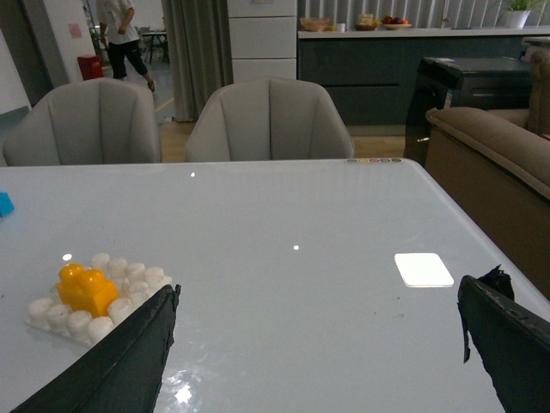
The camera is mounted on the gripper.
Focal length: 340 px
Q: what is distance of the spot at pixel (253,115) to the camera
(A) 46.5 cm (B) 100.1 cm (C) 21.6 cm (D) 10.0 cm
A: B
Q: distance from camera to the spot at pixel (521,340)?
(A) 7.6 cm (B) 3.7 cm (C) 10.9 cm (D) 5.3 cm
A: A
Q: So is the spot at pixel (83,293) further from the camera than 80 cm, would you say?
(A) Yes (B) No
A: B
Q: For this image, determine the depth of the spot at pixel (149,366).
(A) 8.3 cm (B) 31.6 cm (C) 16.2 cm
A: A
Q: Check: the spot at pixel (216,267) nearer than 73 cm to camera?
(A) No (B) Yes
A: B
